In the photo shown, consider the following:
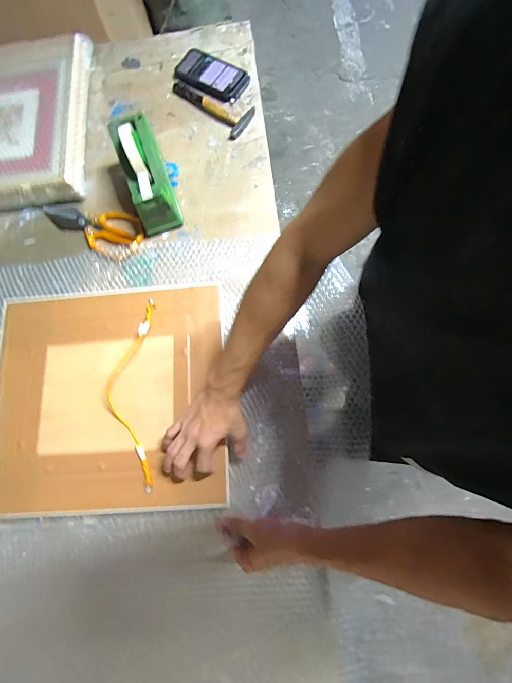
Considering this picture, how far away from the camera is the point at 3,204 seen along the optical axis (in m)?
0.648

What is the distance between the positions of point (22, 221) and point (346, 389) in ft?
2.465

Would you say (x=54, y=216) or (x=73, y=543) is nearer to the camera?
(x=73, y=543)

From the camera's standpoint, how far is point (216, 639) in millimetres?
461

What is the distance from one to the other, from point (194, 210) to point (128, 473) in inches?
19.89

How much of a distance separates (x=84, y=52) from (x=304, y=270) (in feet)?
2.733

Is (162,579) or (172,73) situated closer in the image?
(162,579)

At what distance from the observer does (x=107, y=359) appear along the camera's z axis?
0.530 metres

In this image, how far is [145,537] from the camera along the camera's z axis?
47.9 cm

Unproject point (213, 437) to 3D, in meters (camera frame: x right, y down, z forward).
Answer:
(-0.060, 0.137, 0.431)

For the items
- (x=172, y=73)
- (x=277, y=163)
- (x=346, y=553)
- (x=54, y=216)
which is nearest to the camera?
(x=346, y=553)

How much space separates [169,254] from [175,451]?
1.244 ft

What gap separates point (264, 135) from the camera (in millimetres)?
660

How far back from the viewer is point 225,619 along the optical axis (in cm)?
46.5

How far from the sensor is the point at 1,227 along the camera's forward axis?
65.9 centimetres

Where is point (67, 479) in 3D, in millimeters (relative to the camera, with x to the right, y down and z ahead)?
(-303, 222, 489)

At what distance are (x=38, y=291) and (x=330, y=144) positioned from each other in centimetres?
165.0

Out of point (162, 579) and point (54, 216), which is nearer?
point (162, 579)

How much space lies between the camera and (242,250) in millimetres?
592

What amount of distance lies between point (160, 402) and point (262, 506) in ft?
0.767

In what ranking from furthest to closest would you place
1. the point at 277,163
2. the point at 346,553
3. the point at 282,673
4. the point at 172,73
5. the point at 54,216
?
1. the point at 277,163
2. the point at 172,73
3. the point at 54,216
4. the point at 282,673
5. the point at 346,553

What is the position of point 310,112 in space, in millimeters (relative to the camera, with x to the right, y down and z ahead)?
(296, -1250, 1656)

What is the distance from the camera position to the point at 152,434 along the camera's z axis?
0.492 m
